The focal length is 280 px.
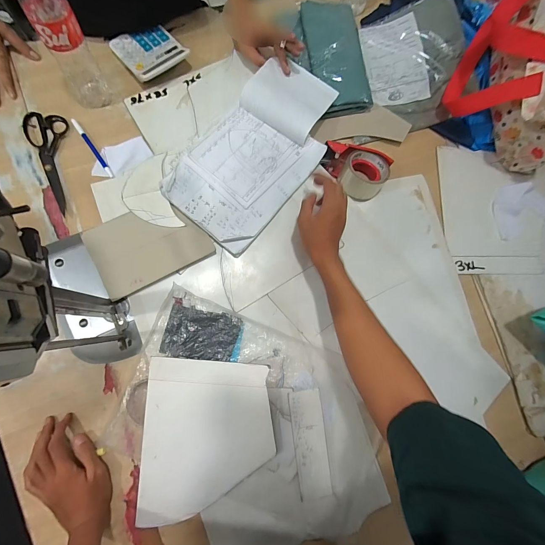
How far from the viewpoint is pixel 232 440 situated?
0.48 m

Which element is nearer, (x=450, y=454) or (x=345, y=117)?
(x=450, y=454)

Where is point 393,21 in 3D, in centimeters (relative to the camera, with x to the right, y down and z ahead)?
(28.3, -59.5, 69.0)

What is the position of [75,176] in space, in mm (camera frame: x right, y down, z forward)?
(-387, -187, 528)

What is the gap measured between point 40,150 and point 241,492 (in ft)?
2.46

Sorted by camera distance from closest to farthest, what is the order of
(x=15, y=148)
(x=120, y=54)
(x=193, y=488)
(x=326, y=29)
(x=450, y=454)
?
(x=450, y=454)
(x=193, y=488)
(x=15, y=148)
(x=120, y=54)
(x=326, y=29)

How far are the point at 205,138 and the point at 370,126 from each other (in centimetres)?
37.9

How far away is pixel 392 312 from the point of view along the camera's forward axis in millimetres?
606

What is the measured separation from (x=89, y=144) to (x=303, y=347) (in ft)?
1.92

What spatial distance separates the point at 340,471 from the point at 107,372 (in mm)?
470

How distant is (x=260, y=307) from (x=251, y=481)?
31.2 cm

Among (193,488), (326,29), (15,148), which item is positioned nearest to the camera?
(193,488)

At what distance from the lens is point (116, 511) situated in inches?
17.91

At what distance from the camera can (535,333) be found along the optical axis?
25.10 inches

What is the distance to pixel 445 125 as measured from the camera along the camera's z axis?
69.8 centimetres

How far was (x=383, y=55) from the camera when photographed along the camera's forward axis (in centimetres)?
68.2

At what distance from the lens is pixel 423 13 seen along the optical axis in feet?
2.21

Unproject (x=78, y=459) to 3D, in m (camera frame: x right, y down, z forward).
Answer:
(-0.320, 0.309, 0.433)

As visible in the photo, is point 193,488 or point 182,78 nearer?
point 193,488

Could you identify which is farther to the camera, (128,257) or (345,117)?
(345,117)

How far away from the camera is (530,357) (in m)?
0.62

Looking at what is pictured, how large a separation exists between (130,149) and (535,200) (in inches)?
35.57

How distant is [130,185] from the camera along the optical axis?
21.10 inches
